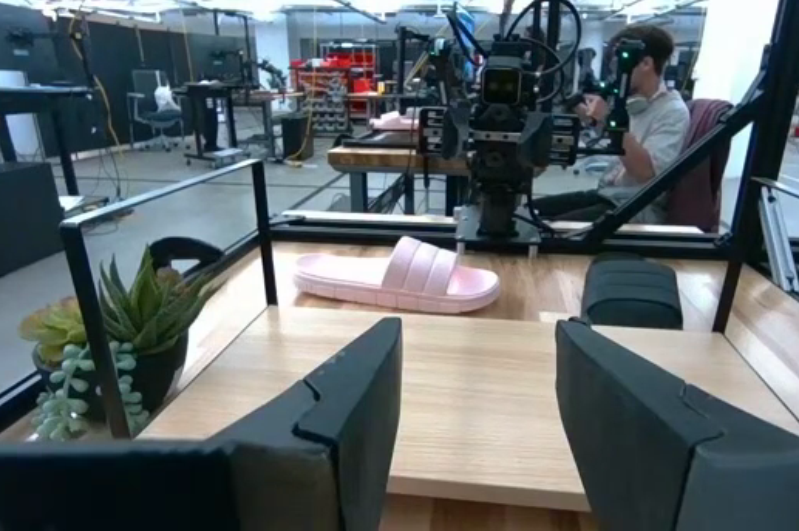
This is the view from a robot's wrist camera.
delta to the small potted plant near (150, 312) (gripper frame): Left by 8.6 in, down by 4.1 in and forward by 8.8 in.
